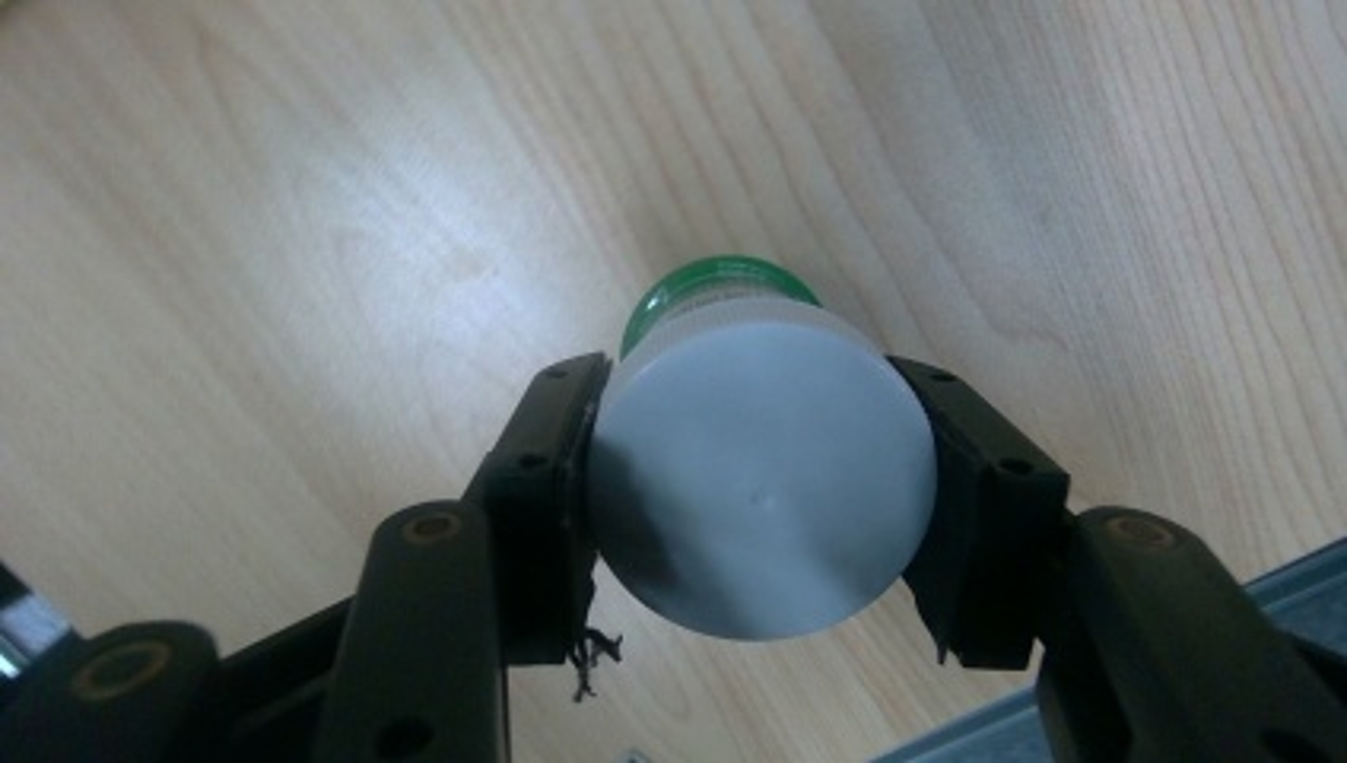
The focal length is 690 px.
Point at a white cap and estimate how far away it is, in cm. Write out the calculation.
Position in the image: (764, 449)
Edge pixels: (589, 468), (935, 468)
Apparent span = 935 − 589 = 346 px
Physical span ≈ 4.0 cm
Distance = focal length × physical span / apparent span = 690 × 4.0 / 346 = 8.0 cm
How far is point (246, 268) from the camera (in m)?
0.155
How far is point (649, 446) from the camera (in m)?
0.077
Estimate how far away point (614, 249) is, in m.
0.156
